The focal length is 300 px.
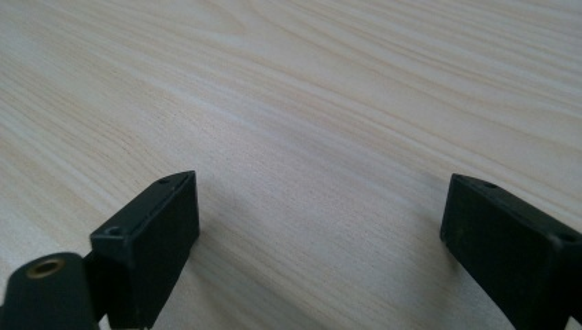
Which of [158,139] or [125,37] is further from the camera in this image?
[125,37]

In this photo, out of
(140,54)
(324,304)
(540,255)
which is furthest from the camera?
(140,54)

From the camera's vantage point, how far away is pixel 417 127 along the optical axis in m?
0.12

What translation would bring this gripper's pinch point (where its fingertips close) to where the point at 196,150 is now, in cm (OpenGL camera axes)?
(-4.6, 1.2, -0.5)

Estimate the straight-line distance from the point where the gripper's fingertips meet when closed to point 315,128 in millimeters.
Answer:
24

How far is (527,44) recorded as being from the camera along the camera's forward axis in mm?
147

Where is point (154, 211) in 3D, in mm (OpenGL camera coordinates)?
(-29, -10, -64)

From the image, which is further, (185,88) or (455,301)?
(185,88)

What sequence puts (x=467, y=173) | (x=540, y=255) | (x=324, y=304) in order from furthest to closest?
(x=467, y=173), (x=324, y=304), (x=540, y=255)

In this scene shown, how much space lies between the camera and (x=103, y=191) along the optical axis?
0.11 m

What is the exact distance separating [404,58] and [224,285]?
0.414 ft

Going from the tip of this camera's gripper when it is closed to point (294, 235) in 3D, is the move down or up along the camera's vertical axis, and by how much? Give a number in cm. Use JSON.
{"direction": "down", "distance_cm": 1.8}

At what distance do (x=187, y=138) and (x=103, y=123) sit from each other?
0.121ft

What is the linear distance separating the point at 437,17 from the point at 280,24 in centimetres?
8.3

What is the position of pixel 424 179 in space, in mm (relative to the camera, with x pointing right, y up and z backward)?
(50, -6, -112)

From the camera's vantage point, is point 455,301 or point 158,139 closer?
point 455,301

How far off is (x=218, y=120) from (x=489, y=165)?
10.9 centimetres

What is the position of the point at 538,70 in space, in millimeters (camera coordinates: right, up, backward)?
(116, 44, -138)

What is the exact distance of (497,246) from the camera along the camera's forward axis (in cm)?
7.0

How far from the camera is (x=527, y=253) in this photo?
0.06 m

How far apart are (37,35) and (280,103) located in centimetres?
12.9

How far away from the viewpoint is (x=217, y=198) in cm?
10.8

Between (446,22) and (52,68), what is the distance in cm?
19.5

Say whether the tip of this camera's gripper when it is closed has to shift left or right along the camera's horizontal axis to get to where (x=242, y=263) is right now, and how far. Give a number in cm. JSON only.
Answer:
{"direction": "left", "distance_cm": 2.5}

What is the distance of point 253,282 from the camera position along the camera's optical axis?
0.09m

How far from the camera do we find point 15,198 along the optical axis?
0.11 meters

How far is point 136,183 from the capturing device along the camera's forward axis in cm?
11.0
